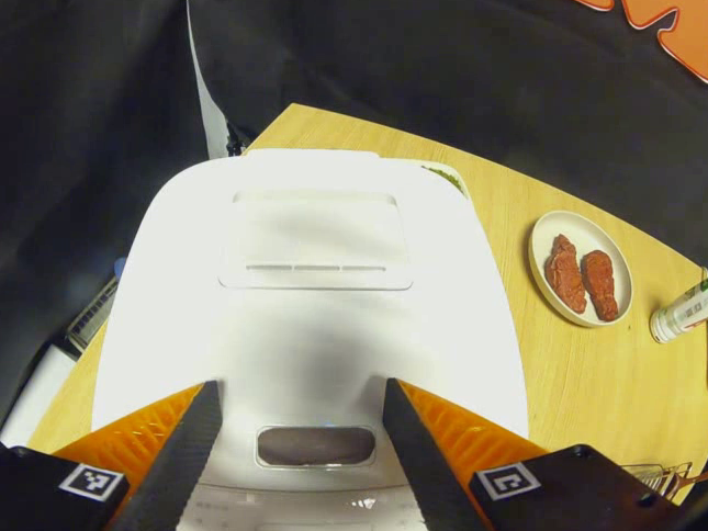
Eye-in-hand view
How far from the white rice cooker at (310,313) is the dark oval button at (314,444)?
3.0 inches
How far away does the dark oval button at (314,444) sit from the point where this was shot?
5.6 inches
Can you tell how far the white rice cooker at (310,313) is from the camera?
7.0 inches
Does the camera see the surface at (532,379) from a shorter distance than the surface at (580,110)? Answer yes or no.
yes
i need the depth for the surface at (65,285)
24.7 inches
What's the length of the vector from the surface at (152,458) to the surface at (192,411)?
1.5 inches
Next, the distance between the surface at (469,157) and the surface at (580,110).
9.5 inches
